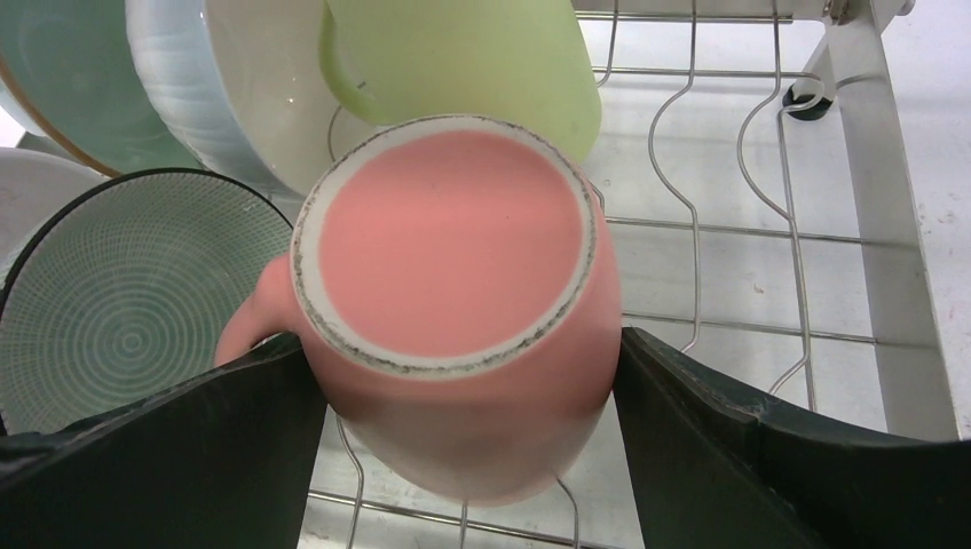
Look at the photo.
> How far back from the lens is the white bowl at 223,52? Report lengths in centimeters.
Maybe 15.6 centimetres.
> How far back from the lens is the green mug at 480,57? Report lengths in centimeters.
Maybe 15.6 centimetres.
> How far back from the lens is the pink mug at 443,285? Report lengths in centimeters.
Maybe 9.4 centimetres.
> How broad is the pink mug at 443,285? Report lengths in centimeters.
About 8.1 centimetres across.
